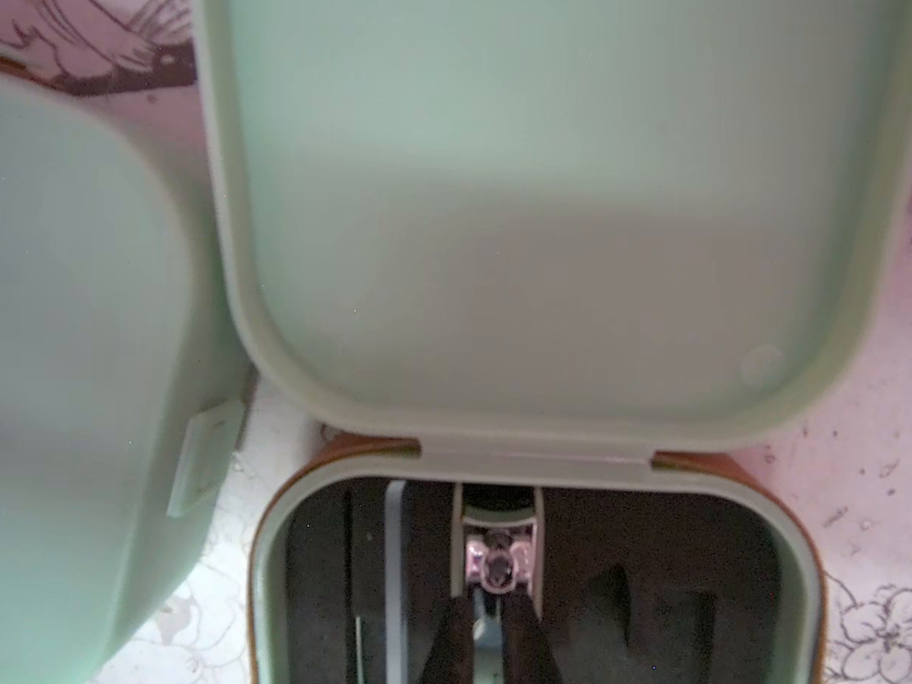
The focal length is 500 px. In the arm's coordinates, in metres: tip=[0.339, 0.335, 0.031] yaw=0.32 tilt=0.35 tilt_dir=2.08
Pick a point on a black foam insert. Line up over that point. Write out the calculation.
Black foam insert: pixel (633, 639)
Spot straight below the gripper: (490, 614)
Error right in the picture ≈ 0.029 m
Error up in the picture ≈ -0.008 m
Picture right, in the arm's axes = (cos(yaw), sin(yaw)) = (cos(0.32), sin(0.32)) = (0.949, 0.315)
Picture up, in the arm's axes = (-sin(yaw), cos(yaw)) = (-0.315, 0.949)
Move = error right × picture right + error up × picture up = 0.029 × (0.949, 0.315) + (-0.008) × (-0.315, 0.949) = (0.030, 0.002) m
Goal = tip + move = (0.339, 0.335) + (0.030, 0.002) = (0.369, 0.337) m
Length of the move = √(0.030² + 0.002²) = 0.030 m
Lined up before moving (within 0.02 m)? 0.030 ≥ 0.02, so no
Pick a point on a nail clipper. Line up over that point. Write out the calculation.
Nail clipper: pixel (498, 557)
Spot straight below the gripper: (490, 614)
Error right in the picture ≈ 0.001 m
Error up in the picture ≈ 0.011 m
Picture right, in the arm's axes = (cos(yaw), sin(yaw)) = (cos(0.32), sin(0.32)) = (0.949, 0.315)
Picture up, in the arm's axes = (-sin(yaw), cos(yaw)) = (-0.315, 0.949)
Move = error right × picture right + error up × picture up = 0.001 × (0.949, 0.315) + 0.011 × (-0.315, 0.949) = (-0.003, 0.011) m
Goal = tip + move = (0.339, 0.335) + (-0.003, 0.011) = (0.336, 0.346) m
Length of the move = √((-0.003)² + 0.011²) = 0.011 m
Lined up before moving (within 0.02 m)? 0.011 < 0.02, so yes
